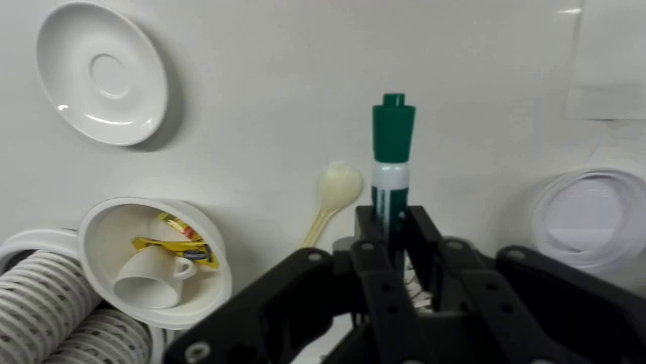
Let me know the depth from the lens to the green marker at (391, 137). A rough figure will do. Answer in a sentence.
From the viewpoint of this photo, the green marker at (391, 137) is 15 centimetres away.
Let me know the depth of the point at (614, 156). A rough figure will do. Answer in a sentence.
From the viewpoint of this photo, the point at (614, 156) is 30 centimetres away.
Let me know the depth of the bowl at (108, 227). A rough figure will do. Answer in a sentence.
From the viewpoint of this photo, the bowl at (108, 227) is 37 centimetres away.
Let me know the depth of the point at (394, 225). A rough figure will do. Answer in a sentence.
From the viewpoint of this photo, the point at (394, 225) is 16 centimetres away.
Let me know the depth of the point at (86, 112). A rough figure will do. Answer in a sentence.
From the viewpoint of this photo, the point at (86, 112) is 35 centimetres away.
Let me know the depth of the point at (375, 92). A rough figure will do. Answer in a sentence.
From the viewpoint of this photo, the point at (375, 92) is 31 centimetres away.
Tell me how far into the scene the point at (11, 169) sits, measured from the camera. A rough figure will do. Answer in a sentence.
The distance between the camera and the point at (11, 169) comes out to 40 centimetres.
